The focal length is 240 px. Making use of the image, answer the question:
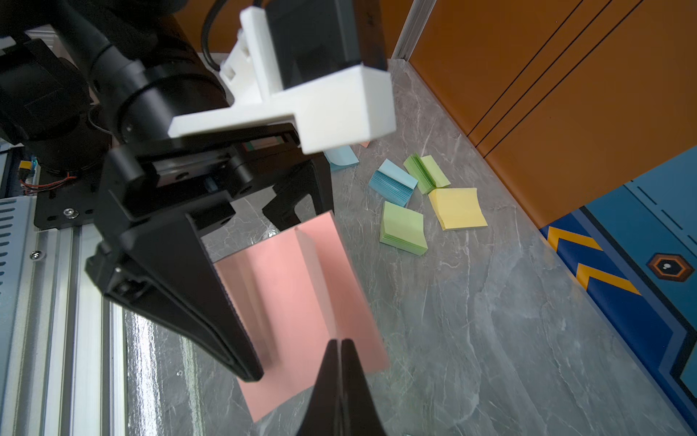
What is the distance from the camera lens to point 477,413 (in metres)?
0.318

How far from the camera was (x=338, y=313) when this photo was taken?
0.116 meters

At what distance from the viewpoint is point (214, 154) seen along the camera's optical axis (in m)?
0.116

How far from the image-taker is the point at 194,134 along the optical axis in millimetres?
109

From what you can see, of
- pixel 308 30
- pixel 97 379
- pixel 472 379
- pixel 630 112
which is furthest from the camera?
pixel 630 112

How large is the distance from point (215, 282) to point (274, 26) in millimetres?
91

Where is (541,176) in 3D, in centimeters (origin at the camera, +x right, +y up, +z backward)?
(43.9, 7.4, -53.2)

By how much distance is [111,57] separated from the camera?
0.113 m

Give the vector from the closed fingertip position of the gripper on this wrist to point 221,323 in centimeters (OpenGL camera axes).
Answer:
(-5.0, 0.8, -0.7)

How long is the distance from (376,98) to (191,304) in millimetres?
98

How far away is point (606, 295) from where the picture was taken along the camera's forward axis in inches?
18.76

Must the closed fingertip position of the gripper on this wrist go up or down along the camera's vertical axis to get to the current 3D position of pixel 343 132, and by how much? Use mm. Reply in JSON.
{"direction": "up", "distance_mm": 74}

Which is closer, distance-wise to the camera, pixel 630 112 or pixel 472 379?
pixel 472 379

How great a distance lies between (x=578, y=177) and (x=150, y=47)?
0.663 meters

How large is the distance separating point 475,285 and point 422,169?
22.0cm

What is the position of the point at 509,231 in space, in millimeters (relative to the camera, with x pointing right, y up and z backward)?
(346, -36, -500)

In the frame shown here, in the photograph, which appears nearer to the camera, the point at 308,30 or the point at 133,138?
the point at 308,30

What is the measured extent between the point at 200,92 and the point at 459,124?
0.707m

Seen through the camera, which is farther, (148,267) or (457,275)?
(457,275)

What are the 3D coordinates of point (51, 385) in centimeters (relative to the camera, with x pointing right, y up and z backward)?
(-27.8, -15.5, -23.4)

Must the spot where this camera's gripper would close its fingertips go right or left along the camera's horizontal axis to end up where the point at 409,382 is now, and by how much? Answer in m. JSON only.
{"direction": "right", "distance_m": 0.088}

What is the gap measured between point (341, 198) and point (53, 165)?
0.380 meters

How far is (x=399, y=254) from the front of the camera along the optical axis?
1.330 feet

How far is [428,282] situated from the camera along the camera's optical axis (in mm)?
393

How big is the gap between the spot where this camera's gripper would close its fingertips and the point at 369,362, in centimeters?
3.1

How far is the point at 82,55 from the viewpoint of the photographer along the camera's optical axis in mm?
114

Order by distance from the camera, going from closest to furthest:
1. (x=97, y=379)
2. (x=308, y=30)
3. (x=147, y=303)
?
(x=308, y=30) → (x=147, y=303) → (x=97, y=379)
